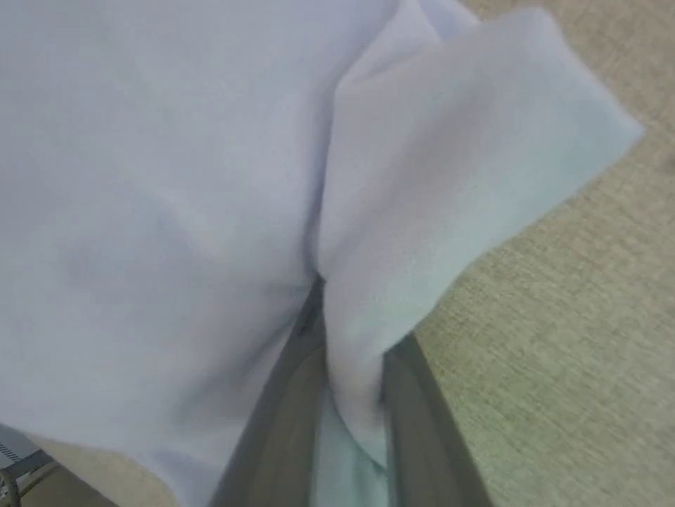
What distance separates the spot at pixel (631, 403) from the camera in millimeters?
~81 mm.
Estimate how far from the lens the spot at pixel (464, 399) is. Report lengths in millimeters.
~85 mm.
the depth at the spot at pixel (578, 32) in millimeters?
~74 mm.
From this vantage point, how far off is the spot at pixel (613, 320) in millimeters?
~79 mm.
